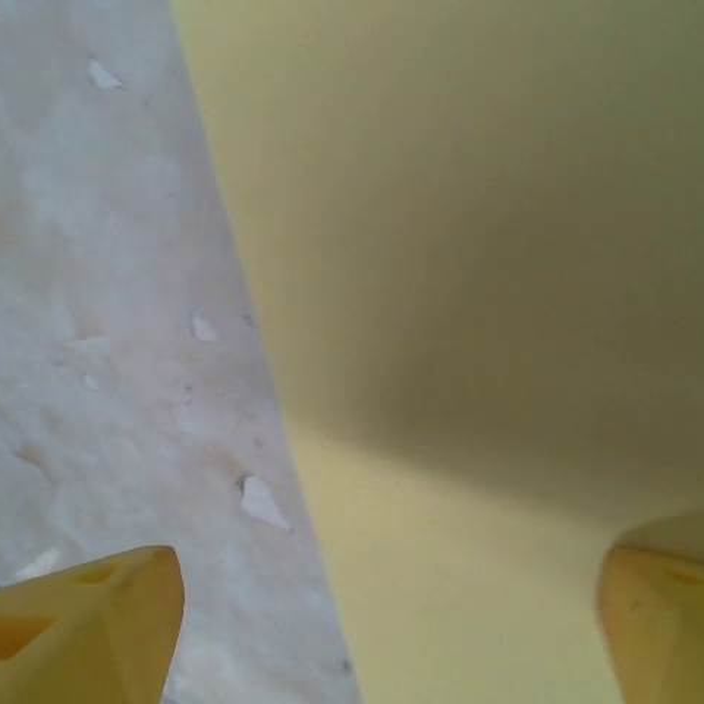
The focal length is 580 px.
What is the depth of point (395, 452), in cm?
10.7
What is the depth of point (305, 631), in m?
0.143
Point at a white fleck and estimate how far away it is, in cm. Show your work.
Position in the image: (260, 505)
Edges: (243, 476), (271, 524)
Apparent size = √((271 - 243)² + (524 - 476)²) = 56 px
True size ≈ 1.3 cm
Depth = focal length × true size / apparent size = 580 × 1.3 / 56 = 13.5 cm
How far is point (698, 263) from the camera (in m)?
0.071
